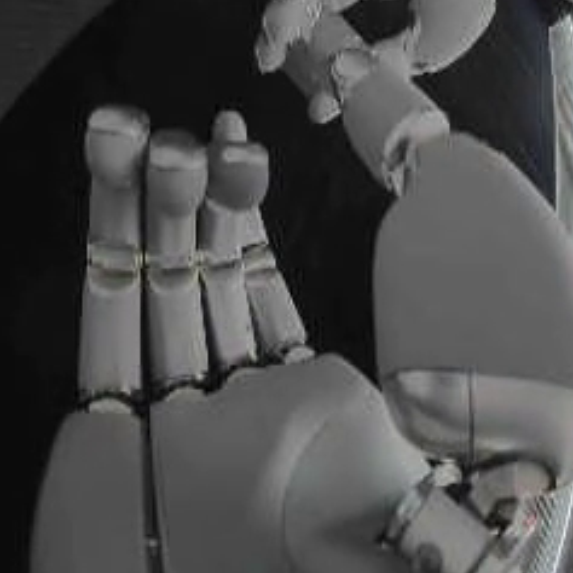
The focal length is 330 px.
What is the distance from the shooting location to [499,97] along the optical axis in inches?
43.68

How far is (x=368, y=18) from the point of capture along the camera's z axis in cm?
75.9

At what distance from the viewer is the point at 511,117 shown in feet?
3.773

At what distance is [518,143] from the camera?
1.170m

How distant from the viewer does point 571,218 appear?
1252mm

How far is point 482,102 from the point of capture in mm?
1043
